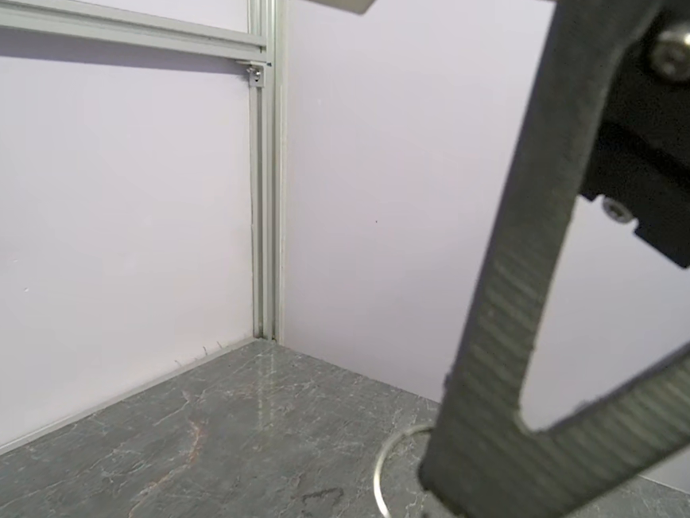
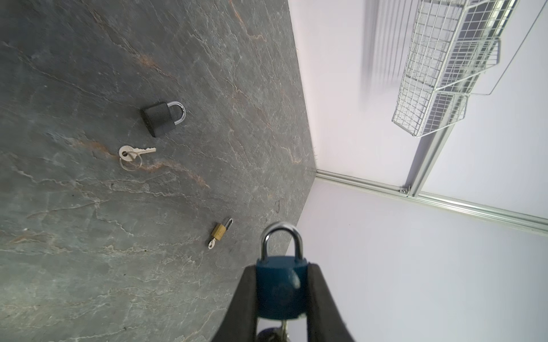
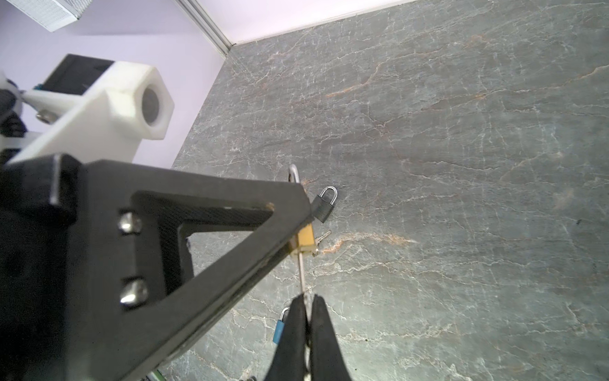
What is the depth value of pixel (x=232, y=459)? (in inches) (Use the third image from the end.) 21.5
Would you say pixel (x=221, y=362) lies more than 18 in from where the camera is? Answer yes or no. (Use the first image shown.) Yes
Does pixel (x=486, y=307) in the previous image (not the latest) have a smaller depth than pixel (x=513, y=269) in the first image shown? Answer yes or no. No
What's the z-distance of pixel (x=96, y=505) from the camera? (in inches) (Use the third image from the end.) 18.9
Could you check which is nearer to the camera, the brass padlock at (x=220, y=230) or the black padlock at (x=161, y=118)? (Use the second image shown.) black padlock
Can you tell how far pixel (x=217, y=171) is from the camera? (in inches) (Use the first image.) 30.9
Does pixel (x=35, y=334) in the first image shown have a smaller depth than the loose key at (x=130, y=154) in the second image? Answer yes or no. No
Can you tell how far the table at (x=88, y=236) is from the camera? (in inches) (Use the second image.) 7.8
